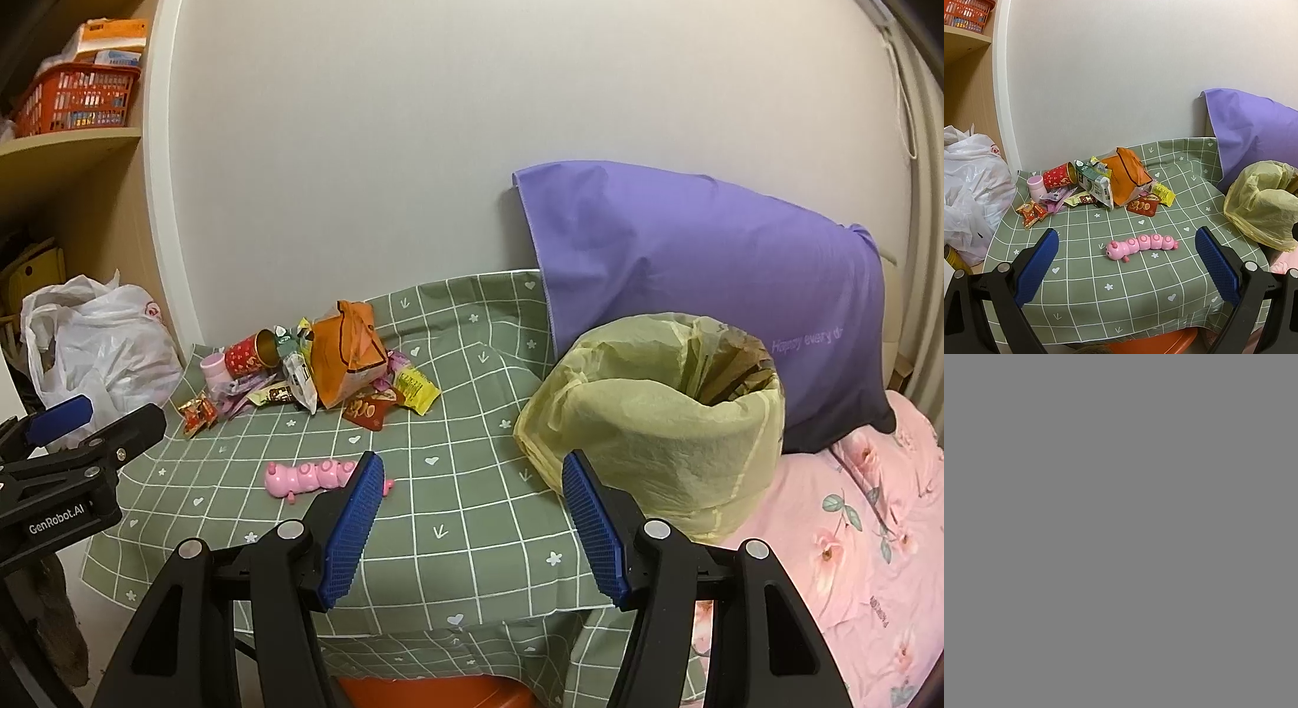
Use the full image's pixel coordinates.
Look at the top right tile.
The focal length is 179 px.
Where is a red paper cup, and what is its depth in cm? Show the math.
Location: (1058, 179)
Edge pixels: (1057, 166), (1062, 187)
Apparent size = √((1062 - 1057)² + (187 - 166)²) = 22 px
True size ≈ 5.6 cm
Distance from the camera = focal length · true size / apparent size = 179 · 5.6 / 22 = 45.6 cm
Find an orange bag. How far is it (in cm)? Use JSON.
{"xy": [1128, 175], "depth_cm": 43.2}
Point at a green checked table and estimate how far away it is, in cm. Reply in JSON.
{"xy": [1128, 288], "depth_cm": 26.2}
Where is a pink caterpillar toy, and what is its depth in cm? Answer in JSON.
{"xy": [1142, 245], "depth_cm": 32.4}
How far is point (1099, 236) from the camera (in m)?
0.368
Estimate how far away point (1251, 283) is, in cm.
5.2
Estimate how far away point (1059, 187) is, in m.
0.470
